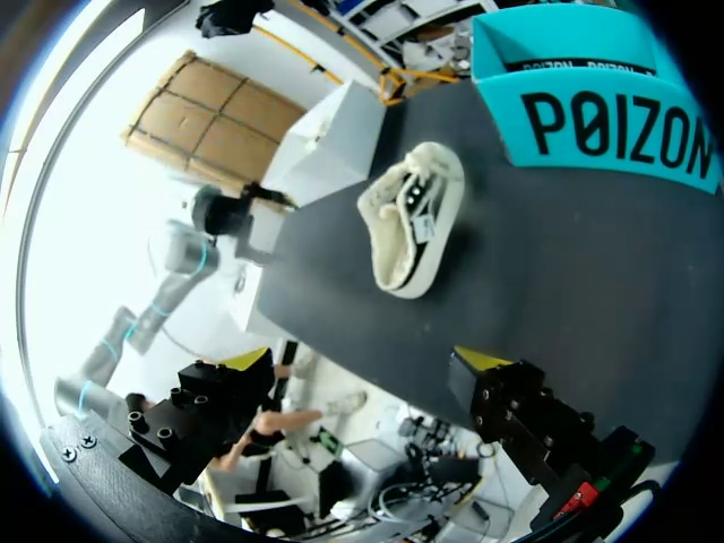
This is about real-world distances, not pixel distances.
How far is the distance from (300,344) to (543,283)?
175.2 centimetres

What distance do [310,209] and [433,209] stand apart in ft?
1.528

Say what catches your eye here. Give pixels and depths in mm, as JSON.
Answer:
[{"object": "shoe", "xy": [413, 215], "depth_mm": 293}]

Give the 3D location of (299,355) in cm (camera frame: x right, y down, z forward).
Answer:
(-47.1, 67.2, 169.1)

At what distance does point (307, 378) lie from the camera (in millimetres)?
1588

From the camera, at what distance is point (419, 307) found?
331 millimetres

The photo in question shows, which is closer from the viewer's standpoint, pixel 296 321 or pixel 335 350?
pixel 335 350

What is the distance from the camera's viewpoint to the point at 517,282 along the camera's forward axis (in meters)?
0.241

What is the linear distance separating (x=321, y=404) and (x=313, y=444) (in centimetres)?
34.0

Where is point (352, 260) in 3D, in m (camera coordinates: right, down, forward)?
(-0.018, -0.013, 0.472)

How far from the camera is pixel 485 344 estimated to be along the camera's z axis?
24.6 cm

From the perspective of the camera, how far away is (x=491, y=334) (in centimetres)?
24.5

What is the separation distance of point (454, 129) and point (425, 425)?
100.0 cm

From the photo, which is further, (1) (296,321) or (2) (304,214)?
(2) (304,214)

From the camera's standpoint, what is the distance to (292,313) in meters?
0.577

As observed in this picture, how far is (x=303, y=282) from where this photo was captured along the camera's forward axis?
582 mm

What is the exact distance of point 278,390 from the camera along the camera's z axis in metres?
1.696

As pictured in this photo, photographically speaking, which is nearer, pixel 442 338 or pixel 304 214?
pixel 442 338
